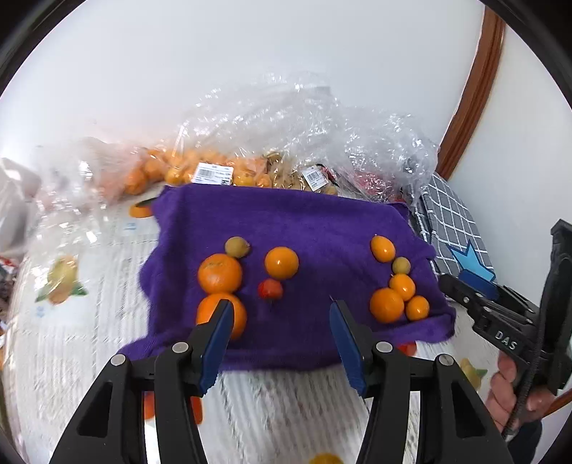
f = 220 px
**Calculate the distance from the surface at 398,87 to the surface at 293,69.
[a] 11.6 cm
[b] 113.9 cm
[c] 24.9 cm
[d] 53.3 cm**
[c] 24.9 cm

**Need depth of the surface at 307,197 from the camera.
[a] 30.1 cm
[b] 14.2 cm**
[a] 30.1 cm

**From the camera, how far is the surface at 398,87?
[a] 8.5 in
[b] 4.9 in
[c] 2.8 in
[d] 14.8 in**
[d] 14.8 in

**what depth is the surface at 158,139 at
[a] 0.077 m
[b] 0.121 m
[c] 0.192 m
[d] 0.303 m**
[d] 0.303 m

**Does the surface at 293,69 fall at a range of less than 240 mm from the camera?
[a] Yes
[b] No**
[b] No

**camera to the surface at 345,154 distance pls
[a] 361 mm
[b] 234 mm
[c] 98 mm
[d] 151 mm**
[a] 361 mm

